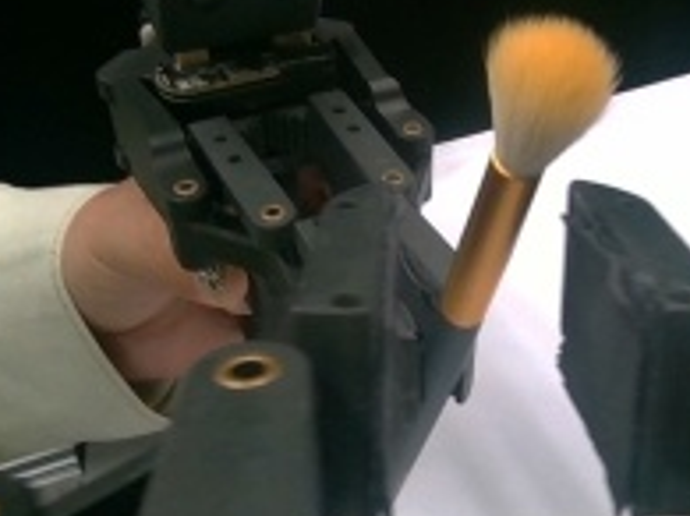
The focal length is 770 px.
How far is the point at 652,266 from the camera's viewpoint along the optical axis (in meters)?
0.08

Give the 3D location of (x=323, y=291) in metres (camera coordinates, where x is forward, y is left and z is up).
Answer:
(0.080, 0.002, -0.003)

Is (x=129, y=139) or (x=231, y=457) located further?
(x=129, y=139)

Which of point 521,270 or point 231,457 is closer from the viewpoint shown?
point 231,457

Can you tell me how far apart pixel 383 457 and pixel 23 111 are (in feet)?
2.96

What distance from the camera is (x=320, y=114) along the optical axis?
19.7 cm

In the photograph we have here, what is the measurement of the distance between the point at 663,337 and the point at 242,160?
4.88 inches

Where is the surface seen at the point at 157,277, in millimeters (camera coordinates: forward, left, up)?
(247, 58, -6)

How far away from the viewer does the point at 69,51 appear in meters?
0.87

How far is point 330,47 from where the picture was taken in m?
0.21

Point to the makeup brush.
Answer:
(511, 178)

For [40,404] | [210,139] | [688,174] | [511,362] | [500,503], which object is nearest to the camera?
[210,139]

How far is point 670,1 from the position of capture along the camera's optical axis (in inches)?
42.59

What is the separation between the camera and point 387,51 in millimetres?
966

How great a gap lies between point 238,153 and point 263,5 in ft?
0.14

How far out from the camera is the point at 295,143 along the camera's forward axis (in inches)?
8.05

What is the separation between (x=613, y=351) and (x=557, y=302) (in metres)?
0.29

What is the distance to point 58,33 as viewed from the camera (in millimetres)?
856
